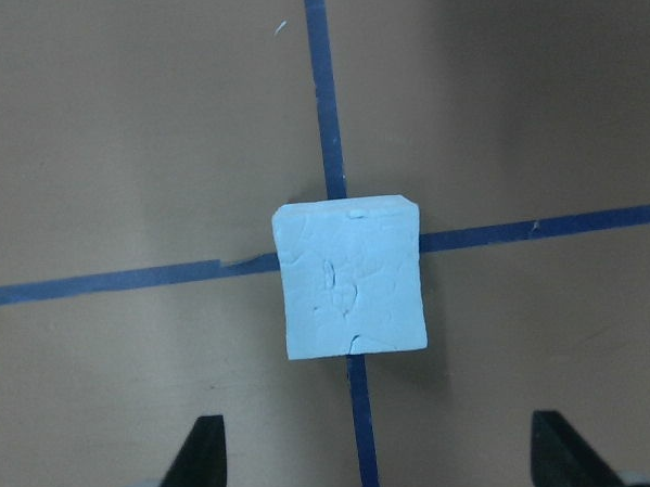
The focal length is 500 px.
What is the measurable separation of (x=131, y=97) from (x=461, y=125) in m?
0.163

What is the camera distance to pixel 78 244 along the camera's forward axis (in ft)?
0.855

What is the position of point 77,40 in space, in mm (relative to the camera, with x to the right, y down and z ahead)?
(-119, -98, 244)

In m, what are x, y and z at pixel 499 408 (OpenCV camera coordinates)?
(0.096, 0.091, 0.275)

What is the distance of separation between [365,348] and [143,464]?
0.525 ft

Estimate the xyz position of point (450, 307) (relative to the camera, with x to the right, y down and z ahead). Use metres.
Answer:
(0.067, 0.034, 0.266)

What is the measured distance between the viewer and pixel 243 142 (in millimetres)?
252

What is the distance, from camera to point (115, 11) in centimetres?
24.2

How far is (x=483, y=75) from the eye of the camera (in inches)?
9.68

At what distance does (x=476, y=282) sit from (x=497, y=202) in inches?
1.70

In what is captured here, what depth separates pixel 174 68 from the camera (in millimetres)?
246

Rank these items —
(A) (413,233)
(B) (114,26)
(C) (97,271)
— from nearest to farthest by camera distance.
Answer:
(A) (413,233) < (B) (114,26) < (C) (97,271)

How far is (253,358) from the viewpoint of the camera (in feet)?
0.889

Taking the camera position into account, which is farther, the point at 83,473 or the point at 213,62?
the point at 83,473

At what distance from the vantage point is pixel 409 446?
27.9 cm

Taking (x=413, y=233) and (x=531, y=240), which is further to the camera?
(x=531, y=240)

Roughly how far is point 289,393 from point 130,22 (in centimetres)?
20.4

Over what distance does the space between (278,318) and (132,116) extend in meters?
0.125

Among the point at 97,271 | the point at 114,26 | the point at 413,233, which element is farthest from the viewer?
the point at 97,271

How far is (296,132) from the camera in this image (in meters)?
0.251

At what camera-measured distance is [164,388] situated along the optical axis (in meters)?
0.274

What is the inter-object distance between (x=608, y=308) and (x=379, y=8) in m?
0.195
